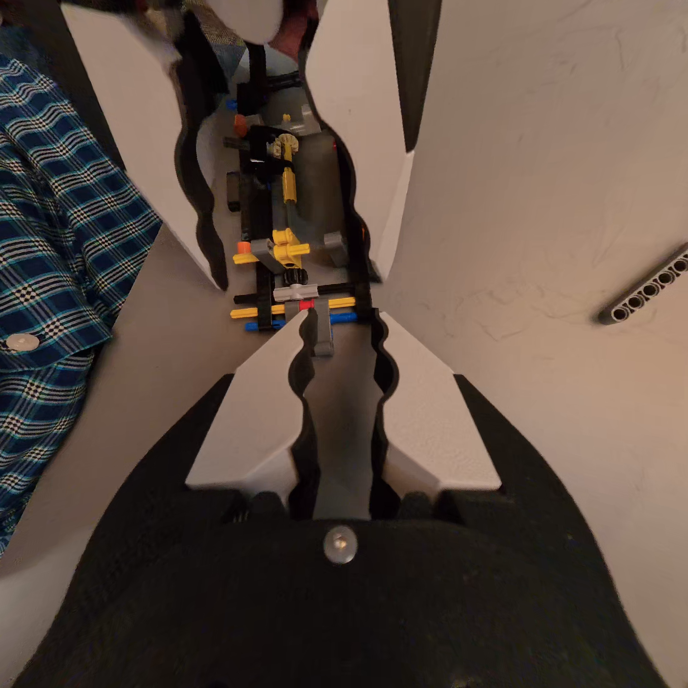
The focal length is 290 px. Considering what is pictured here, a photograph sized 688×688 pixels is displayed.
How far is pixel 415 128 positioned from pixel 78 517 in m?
0.262

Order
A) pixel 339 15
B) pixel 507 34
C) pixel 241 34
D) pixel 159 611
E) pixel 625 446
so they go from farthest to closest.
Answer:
pixel 507 34
pixel 625 446
pixel 241 34
pixel 339 15
pixel 159 611

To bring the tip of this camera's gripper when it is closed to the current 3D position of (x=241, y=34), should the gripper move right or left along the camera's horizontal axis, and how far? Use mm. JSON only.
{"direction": "left", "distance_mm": 34}

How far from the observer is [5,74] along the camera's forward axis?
0.194 m

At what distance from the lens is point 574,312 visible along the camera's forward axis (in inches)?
5.49

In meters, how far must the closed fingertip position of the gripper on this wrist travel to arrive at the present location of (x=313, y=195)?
0.076

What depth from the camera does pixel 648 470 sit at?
0.128m

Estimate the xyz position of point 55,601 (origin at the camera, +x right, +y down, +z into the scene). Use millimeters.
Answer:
(-169, 151, 169)

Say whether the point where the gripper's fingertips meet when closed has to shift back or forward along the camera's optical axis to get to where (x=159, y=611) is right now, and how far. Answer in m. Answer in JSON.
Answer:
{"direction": "back", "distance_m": 0.111}

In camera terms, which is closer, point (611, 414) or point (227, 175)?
point (611, 414)

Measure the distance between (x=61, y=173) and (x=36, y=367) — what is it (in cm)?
14.9

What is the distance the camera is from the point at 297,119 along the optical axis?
0.175 meters

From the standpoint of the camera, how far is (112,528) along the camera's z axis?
0.179 feet

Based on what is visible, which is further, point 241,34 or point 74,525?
point 74,525

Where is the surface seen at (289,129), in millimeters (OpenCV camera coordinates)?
(-32, -126, 170)

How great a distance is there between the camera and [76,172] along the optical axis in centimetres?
20.1

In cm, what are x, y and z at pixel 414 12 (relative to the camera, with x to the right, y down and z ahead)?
(1.8, -8.2, 7.1)

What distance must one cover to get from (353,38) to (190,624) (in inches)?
4.99

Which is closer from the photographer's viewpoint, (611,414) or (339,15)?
(339,15)

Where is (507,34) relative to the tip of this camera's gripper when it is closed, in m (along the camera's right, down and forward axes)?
(0.089, -0.155, 0.006)

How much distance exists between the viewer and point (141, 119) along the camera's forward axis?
91 mm

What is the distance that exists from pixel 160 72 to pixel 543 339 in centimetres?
17.7

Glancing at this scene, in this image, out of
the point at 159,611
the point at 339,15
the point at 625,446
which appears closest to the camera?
the point at 159,611

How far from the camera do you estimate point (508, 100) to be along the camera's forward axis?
155 mm

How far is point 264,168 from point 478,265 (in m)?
0.128

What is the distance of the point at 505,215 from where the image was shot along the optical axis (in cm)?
14.9
